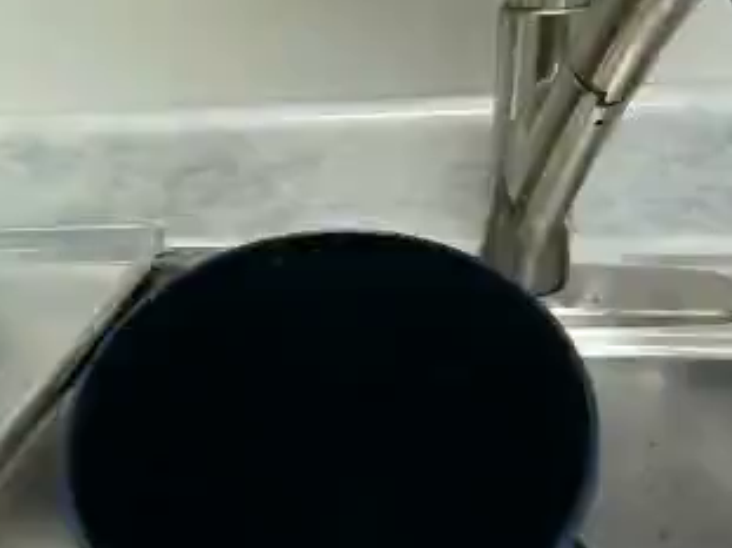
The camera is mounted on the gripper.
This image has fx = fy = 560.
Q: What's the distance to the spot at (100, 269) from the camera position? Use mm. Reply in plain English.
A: In camera coordinates, the spot at (100, 269) has a depth of 416 mm.
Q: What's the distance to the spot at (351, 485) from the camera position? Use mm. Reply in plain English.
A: In camera coordinates, the spot at (351, 485) has a depth of 150 mm.
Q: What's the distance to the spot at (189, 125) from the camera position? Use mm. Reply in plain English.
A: In camera coordinates, the spot at (189, 125) has a depth of 412 mm.
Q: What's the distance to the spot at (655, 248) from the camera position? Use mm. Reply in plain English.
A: In camera coordinates, the spot at (655, 248) has a depth of 398 mm.
